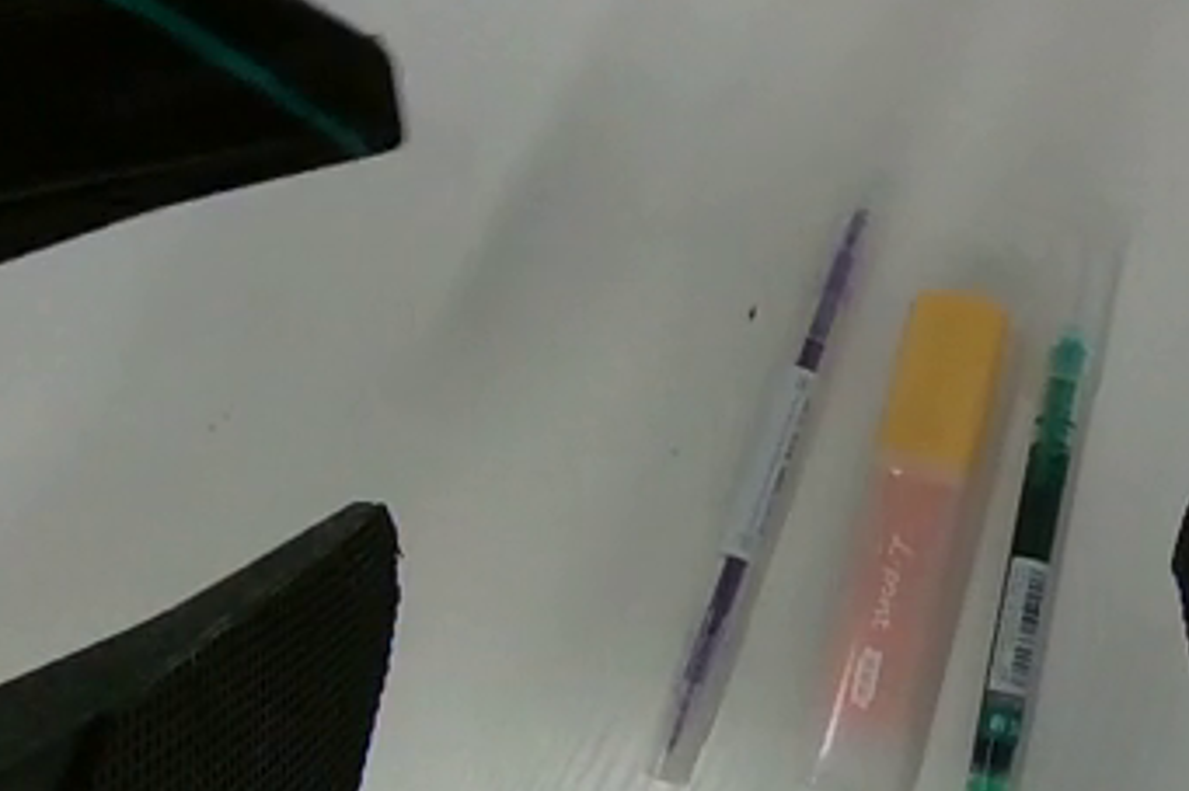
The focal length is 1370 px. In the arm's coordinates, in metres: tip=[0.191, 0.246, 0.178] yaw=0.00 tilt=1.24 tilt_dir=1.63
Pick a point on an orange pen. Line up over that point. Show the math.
Orange pen: at (918, 527)
Going straight down, the gripper lands at: (927, 712)
Error right in the picture ≈ 0.000 m
Error up in the picture ≈ 0.039 m
Picture right, in the arm's axes = (cos(yaw), sin(yaw)) = (cos(0.00), sin(0.00)) = (1.000, 0.000)
Picture up, in the arm's axes = (-sin(yaw), cos(yaw)) = (0.000, 1.000)
Move = error right × picture right + error up × picture up = 0.000 × (1.000, 0.000) + 0.039 × (0.000, 1.000) = (0.000, 0.039) m
Goal = tip + move = (0.191, 0.246) + (0.000, 0.039) = (0.191, 0.285) m
Distance to move = √(0.000² + 0.039²) = 0.039 m
Lined up before moving (within 0.02 m)? 0.039 ≥ 0.02, so no
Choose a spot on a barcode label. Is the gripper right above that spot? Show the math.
Barcode label: at (1019, 639)
Going straight down, the gripper lands at: (927, 712)
Error right in the picture ≈ 0.021 m
Error up in the picture ≈ 0.015 m
Picture right, in the arm's axes = (cos(yaw), sin(yaw)) = (cos(0.00), sin(0.00)) = (1.000, 0.000)
Picture up, in the arm's axes = (-sin(yaw), cos(yaw)) = (0.000, 1.000)
Move = error right × picture right + error up × picture up = 0.021 × (1.000, 0.000) + 0.015 × (0.000, 1.000) = (0.021, 0.015) m
Goal = tip + move = (0.191, 0.246) + (0.021, 0.015) = (0.212, 0.261) m
Distance to move = √(0.021² + 0.015²) = 0.026 m
Lined up (within 0.02 m)? 0.026 ≥ 0.02, so no
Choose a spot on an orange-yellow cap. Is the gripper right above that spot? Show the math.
Orange-yellow cap: at (957, 329)
Going straight down, the gripper lands at: (927, 712)
Error right in the picture ≈ 0.012 m
Error up in the picture ≈ 0.085 m
Picture right, in the arm's axes = (cos(yaw), sin(yaw)) = (cos(0.00), sin(0.00)) = (1.000, 0.000)
Picture up, in the arm's axes = (-sin(yaw), cos(yaw)) = (0.000, 1.000)
Move = error right × picture right + error up × picture up = 0.012 × (1.000, 0.000) + 0.085 × (0.000, 1.000) = (0.012, 0.085) m
Goal = tip + move = (0.191, 0.246) + (0.012, 0.085) = (0.203, 0.331) m
Distance to move = √(0.012² + 0.085²) = 0.086 m
Lined up (within 0.02 m)? 0.086 ≥ 0.02, so no
